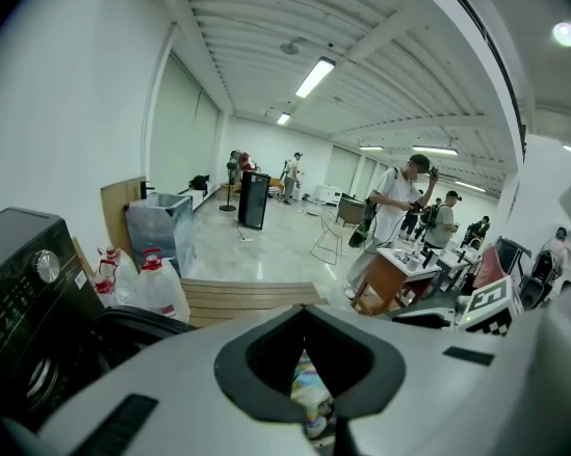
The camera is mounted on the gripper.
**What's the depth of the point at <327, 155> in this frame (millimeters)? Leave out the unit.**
5143

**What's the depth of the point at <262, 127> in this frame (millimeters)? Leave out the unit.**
4909

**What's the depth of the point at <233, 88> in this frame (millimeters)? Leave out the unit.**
3038

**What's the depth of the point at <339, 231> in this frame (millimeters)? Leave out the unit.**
3821

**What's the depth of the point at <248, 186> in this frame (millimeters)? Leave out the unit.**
2783

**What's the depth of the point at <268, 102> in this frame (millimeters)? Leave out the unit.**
3639

